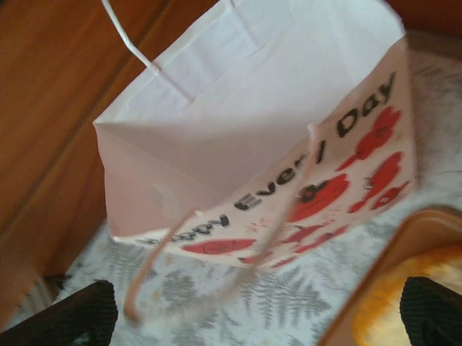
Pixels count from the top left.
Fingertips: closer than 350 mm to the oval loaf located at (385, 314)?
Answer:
yep
